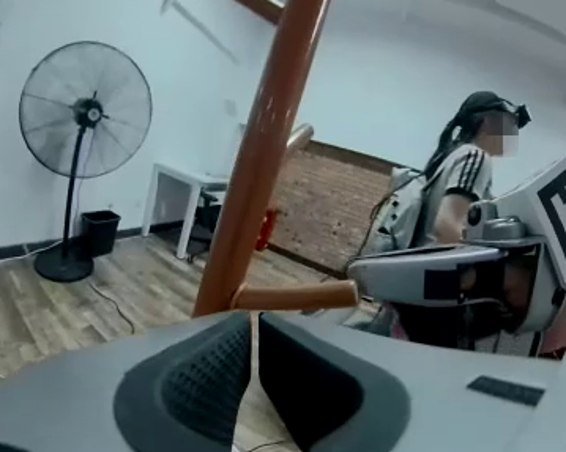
**Question:** How long would a straight line from the spot at x=103, y=98 to the spot at x=142, y=27 be in centimetres? Roughly is fine. Reply in plain English.
**Answer:** The vector from the spot at x=103, y=98 to the spot at x=142, y=27 has a length of 77 centimeters.

**Question:** What is the distance between the camera and the low peg at pixel x=295, y=296 in centimetres? Roughly is fine. Reply in plain English. It may not be in the frame, in which case answer "missing".
**Answer:** The photo places the low peg at pixel x=295, y=296 at a depth of 16 centimeters.

**Question:** What distance is the pole at pixel x=287, y=95 from the camera at in centimetres? Roughly is fine. Reply in plain English. It may not be in the frame, in which case answer "missing".
**Answer:** The z-distance from the camera to the pole at pixel x=287, y=95 is 14 centimeters.

**Question:** Say the depth of the standing fan at pixel x=85, y=118. (in centimetres) Roughly is fine. Reply in plain English. It may not be in the frame, in which case answer "missing".
**Answer:** From the lens, the standing fan at pixel x=85, y=118 is about 96 centimeters away.

